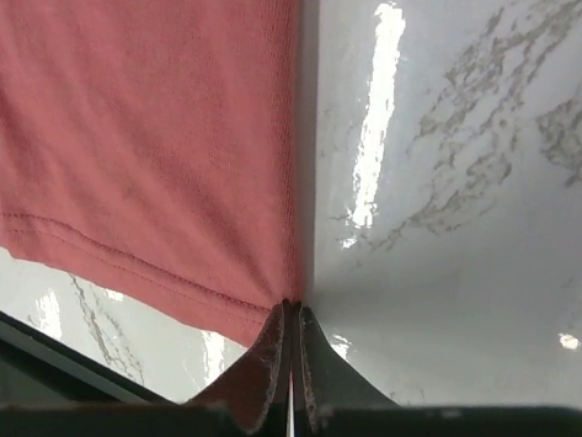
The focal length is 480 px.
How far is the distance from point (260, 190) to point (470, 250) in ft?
0.199

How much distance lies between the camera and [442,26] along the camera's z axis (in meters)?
0.108

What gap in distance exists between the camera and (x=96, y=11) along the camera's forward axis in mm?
153

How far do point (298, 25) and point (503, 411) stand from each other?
0.111 metres

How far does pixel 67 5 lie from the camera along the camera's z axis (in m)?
0.159

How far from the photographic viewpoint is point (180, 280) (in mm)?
172

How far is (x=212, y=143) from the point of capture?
0.478 ft

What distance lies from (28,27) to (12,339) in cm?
17.0

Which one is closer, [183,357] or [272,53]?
[272,53]

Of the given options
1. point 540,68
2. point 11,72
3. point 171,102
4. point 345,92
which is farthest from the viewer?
point 11,72

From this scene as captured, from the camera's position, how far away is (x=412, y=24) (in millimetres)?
111

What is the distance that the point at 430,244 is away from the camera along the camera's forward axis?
125mm

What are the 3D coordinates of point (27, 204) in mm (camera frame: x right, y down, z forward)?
(-110, -6, 202)

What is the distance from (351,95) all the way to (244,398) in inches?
3.10

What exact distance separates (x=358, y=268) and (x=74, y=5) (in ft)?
0.399

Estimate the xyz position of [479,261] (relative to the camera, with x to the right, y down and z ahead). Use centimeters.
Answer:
(4.7, 1.1, 12.0)

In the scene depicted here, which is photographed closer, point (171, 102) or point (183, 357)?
point (171, 102)

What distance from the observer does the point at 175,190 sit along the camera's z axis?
0.518ft

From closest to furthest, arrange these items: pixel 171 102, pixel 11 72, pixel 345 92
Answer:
pixel 345 92 < pixel 171 102 < pixel 11 72

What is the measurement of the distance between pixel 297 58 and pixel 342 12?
0.053 feet

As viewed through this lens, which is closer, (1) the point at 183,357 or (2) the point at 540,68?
(2) the point at 540,68

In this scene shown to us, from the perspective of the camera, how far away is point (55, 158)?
0.184 metres

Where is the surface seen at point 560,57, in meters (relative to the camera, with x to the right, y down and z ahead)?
(0.055, -0.033, 0.099)
